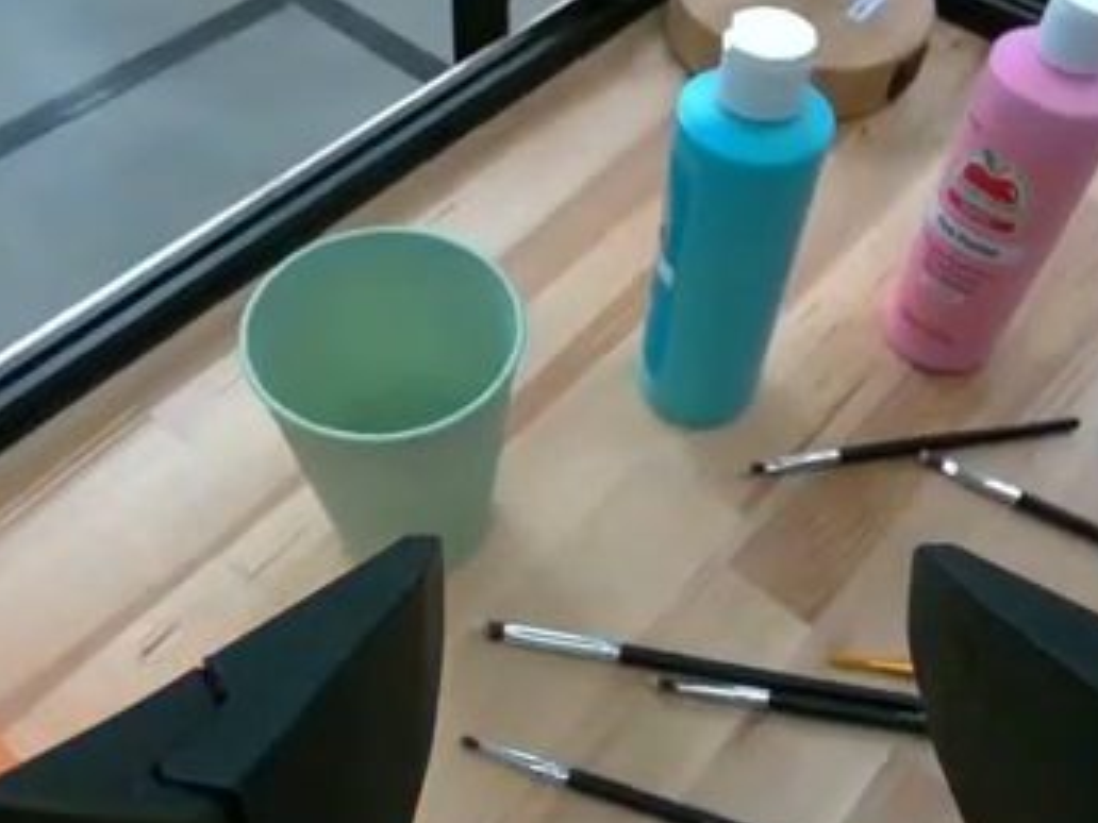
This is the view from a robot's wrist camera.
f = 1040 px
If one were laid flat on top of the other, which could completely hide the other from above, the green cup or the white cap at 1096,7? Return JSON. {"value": "the green cup"}
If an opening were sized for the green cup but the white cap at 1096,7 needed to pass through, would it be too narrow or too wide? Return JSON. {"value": "too wide"}
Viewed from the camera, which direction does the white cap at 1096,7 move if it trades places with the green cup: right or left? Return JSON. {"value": "left"}
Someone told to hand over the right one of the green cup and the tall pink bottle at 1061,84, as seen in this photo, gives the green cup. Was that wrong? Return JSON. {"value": "yes"}
